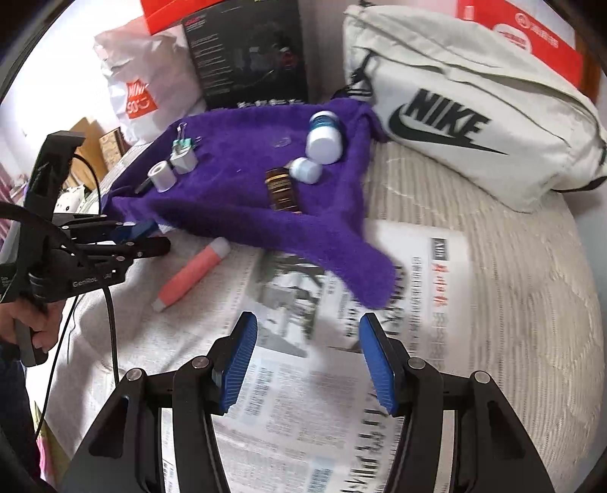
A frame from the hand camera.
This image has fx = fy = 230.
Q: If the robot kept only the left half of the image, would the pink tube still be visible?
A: yes
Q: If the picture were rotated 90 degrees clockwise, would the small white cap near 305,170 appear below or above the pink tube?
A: below
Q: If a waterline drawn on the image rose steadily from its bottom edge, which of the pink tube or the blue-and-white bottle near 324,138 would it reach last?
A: the blue-and-white bottle
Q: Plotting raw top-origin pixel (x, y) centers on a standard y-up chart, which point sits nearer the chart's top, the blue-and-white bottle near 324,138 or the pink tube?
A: the pink tube
